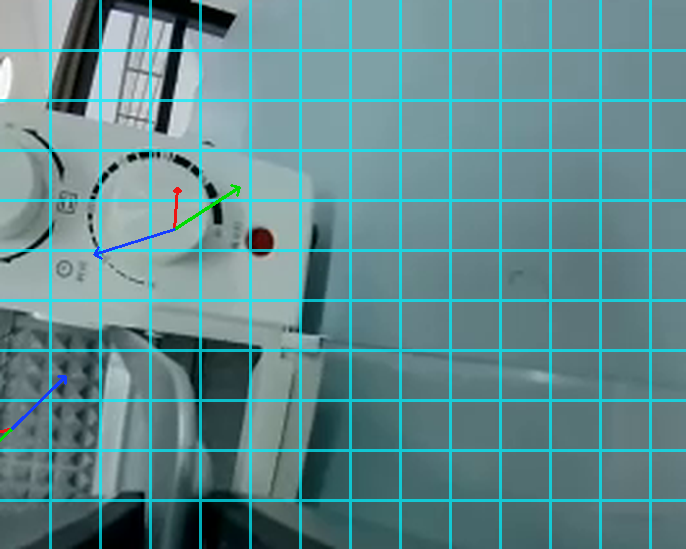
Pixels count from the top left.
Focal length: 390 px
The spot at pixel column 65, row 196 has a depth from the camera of 11.1 centimetres.
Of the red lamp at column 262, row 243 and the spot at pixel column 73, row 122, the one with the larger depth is the red lamp at column 262, row 243.
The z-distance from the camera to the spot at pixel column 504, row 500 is 10.0 centimetres.
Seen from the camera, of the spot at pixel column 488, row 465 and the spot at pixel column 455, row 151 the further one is the spot at pixel column 455, row 151.
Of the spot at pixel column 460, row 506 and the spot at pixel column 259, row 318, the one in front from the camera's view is the spot at pixel column 460, row 506.
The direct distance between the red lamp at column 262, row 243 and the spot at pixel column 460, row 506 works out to 11.5 centimetres.
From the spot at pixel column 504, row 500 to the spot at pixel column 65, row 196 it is 16.5 centimetres.
